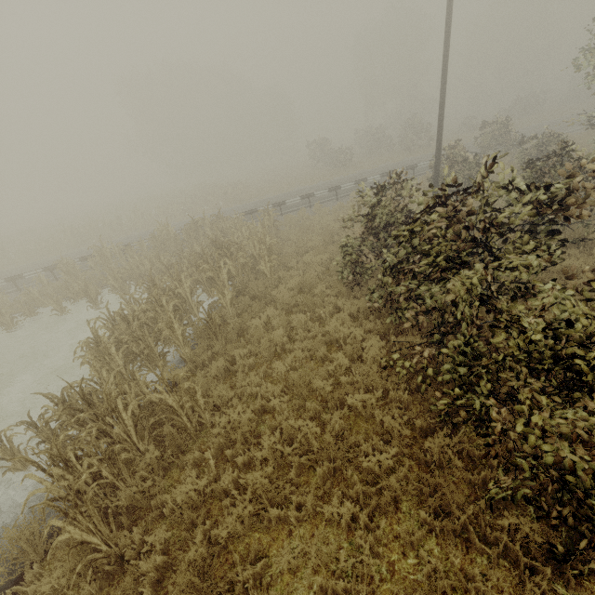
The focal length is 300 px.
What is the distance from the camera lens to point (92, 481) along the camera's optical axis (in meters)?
4.57

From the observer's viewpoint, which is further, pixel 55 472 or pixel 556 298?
pixel 55 472

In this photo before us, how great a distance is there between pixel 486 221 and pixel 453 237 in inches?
18.9

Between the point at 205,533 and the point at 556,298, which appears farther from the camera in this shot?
the point at 205,533

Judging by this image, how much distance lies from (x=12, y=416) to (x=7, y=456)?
12.3 ft

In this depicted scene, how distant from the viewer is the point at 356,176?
26.0 metres

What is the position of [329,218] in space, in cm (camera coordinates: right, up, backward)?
(176, 436, -1633)

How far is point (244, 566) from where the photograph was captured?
13.3ft

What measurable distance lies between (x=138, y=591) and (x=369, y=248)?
8512mm

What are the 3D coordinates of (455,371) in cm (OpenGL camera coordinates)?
(228, -107, -430)

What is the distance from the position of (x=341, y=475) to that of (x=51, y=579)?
4.04m

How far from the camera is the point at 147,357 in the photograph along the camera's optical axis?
26.7ft

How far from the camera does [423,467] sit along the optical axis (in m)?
4.67

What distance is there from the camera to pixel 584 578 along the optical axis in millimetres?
3312

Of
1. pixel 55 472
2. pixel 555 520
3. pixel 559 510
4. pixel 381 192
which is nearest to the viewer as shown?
pixel 559 510

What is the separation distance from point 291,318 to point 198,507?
507 cm

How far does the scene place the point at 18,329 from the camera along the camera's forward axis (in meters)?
13.5

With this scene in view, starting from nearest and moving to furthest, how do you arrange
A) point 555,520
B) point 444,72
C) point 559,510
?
point 559,510
point 555,520
point 444,72

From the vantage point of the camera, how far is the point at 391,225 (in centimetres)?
834

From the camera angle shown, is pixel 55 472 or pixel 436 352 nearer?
pixel 55 472
